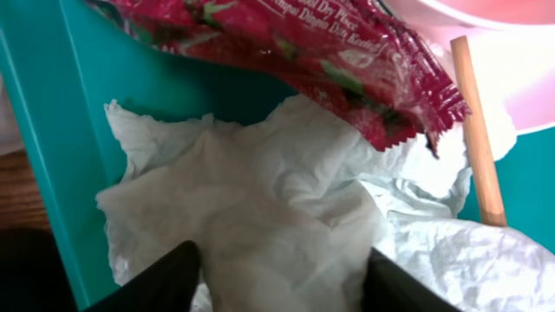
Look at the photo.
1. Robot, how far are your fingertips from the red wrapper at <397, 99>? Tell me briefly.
Measured from the fingertips, the red wrapper at <397, 99> is 6.3 cm away.
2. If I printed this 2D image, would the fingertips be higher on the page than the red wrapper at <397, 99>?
No.
